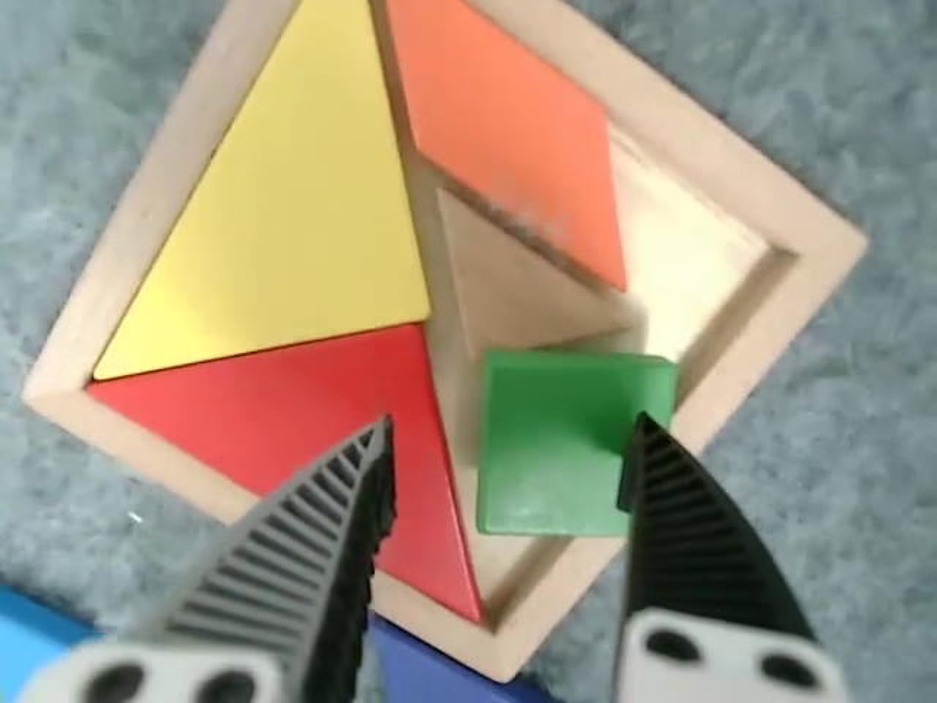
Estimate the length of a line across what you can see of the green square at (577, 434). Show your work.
True size ≈ 3.4 cm
Edge pixels: (574, 537), (580, 354)
Apparent size = √((580 − 574)² + (537 − 354)²) = 183 px
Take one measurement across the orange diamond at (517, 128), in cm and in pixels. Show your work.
True size ≈ 2.3 cm
Edge pixels: (473, 189), (559, 72)
Apparent size = √((559 − 473)² + (189 − 72)²) = 145 px
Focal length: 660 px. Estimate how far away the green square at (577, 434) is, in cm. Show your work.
Distance from the camera = focal length × true size ÷ apparent size = 660 × 3.4 ÷ 183 = 12.3 cm
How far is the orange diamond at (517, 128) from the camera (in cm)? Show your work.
Distance from the camera = focal length × true size ÷ apparent size = 660 × 2.3 ÷ 145 = 10.5 cm
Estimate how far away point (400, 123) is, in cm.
11.1
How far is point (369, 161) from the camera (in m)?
0.11
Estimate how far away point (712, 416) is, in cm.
12.8
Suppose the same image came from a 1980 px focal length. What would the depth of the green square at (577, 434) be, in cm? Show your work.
Distance from the camera = focal length × true size ÷ apparent size = 1980 × 3.4 ÷ 183 = 36.8 cm
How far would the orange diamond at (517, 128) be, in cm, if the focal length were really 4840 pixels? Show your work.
Distance from the camera = focal length × true size ÷ apparent size = 4840 × 2.3 ÷ 145 = 76.8 cm
